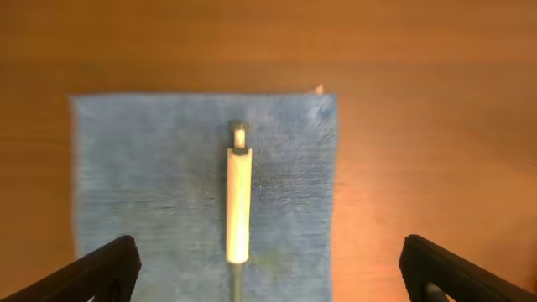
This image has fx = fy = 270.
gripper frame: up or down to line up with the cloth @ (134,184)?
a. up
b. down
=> b
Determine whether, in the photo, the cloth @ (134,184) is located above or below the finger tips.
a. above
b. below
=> a
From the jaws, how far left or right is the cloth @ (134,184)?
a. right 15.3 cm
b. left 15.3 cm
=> b
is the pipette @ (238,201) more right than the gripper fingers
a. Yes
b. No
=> b
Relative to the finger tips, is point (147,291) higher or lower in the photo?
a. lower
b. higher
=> a
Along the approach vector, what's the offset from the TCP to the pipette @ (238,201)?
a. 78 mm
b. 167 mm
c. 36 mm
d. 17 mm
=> b
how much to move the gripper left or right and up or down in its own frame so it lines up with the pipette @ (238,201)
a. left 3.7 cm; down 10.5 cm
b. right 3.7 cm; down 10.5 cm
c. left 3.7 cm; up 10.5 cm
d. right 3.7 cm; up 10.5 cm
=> a
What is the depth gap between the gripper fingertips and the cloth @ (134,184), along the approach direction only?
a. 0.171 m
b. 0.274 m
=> a
